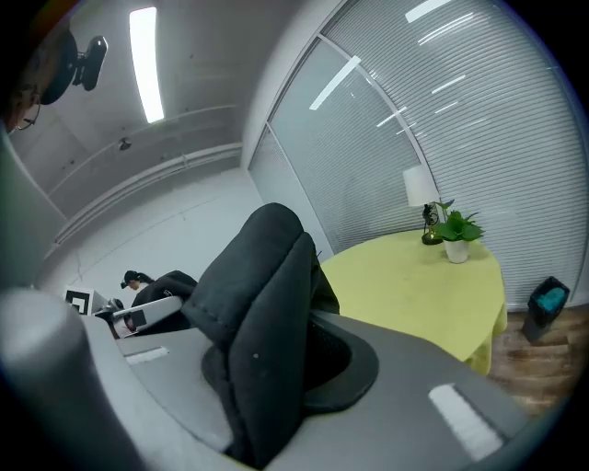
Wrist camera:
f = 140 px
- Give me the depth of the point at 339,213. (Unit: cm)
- 129.5cm.
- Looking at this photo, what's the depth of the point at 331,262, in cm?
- 104.1cm.
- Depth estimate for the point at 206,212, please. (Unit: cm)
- 222.2cm.
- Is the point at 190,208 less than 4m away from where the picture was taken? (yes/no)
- Yes.
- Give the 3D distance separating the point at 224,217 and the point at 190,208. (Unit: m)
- 0.651m.
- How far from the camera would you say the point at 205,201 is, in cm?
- 224.3cm.
